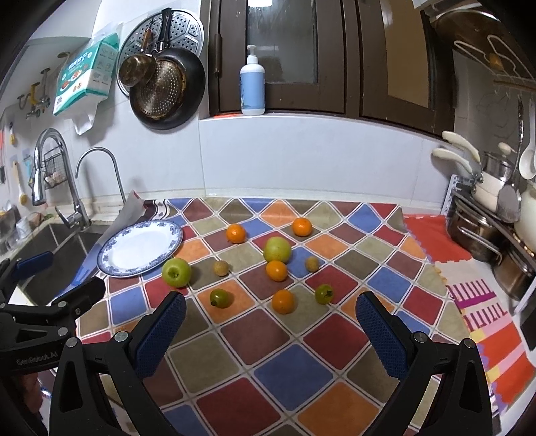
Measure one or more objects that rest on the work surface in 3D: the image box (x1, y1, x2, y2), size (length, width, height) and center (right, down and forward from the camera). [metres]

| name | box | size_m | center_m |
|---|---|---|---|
| orange fruit | [272, 289, 295, 314] | [0.029, 0.025, 0.025] | [0.022, 0.120, 0.272] |
| green tomato | [210, 289, 231, 309] | [0.028, 0.018, 0.023] | [-0.070, 0.119, 0.277] |
| green tomato | [315, 284, 334, 305] | [0.027, 0.018, 0.024] | [0.082, 0.115, 0.280] |
| orange fruit | [266, 260, 288, 282] | [0.030, 0.024, 0.027] | [0.013, 0.089, 0.326] |
| small brown fruit | [213, 260, 229, 277] | [0.022, 0.016, 0.021] | [-0.079, 0.088, 0.337] |
| small brown fruit | [305, 256, 320, 273] | [0.021, 0.018, 0.021] | [0.077, 0.082, 0.344] |

